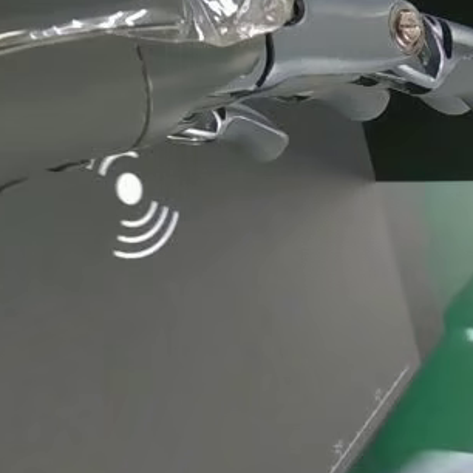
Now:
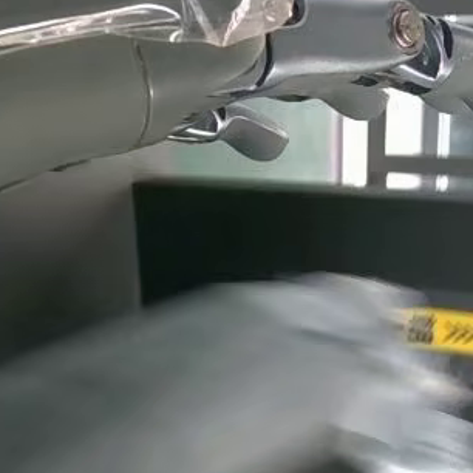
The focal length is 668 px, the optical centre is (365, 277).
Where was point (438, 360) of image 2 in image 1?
out of view
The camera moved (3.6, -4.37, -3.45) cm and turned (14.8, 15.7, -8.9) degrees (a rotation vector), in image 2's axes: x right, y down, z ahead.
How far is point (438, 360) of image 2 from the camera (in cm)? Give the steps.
In image 1: out of view, so can't triangulate
Depth ≈ 35.5 cm
